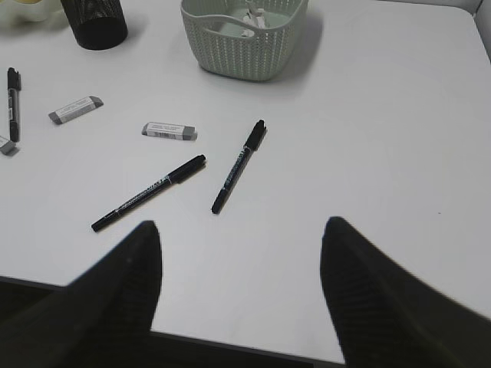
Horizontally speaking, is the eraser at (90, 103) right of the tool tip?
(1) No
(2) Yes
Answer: (1) No
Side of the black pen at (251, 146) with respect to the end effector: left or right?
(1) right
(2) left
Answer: (1) right
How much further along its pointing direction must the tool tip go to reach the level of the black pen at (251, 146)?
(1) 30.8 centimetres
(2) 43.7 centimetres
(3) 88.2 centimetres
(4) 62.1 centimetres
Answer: (1) 30.8 centimetres
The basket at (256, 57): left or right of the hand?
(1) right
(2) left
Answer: (1) right
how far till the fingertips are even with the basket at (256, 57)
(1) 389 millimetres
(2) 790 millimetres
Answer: (1) 389 millimetres
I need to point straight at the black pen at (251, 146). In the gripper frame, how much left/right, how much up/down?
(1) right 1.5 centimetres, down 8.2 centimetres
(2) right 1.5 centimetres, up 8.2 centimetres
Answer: (1) right 1.5 centimetres, down 8.2 centimetres
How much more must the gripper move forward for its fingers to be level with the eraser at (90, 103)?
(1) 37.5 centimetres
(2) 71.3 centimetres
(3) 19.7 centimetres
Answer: (1) 37.5 centimetres
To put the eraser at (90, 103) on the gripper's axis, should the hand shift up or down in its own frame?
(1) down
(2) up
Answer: (1) down
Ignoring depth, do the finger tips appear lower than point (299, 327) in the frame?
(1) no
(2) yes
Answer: (1) no
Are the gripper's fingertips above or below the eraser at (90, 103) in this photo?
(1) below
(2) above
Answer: (1) below
